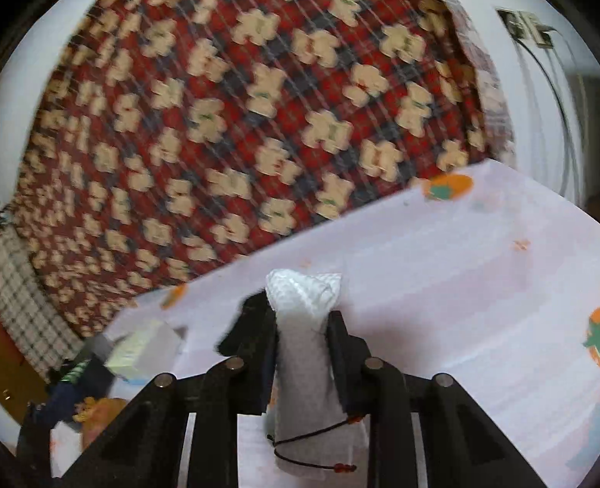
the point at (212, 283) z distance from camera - 44 cm
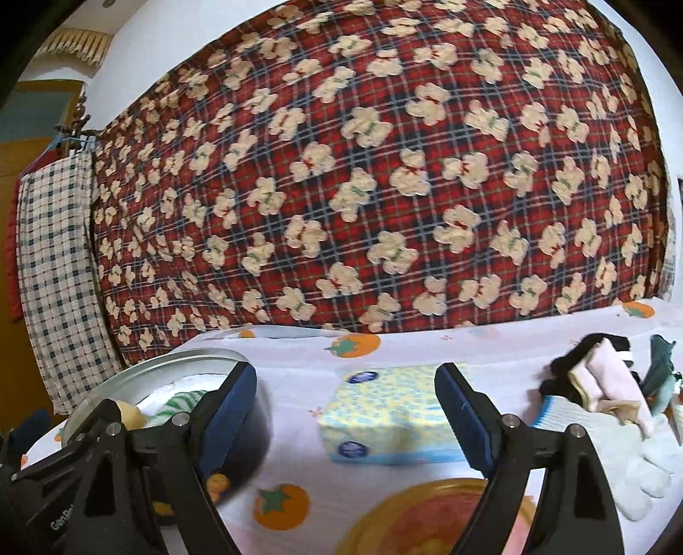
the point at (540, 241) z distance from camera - 35 cm
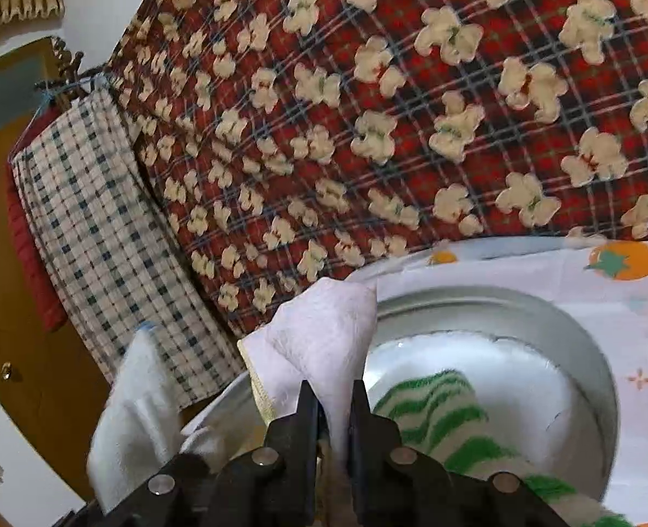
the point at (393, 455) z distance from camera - 7 cm
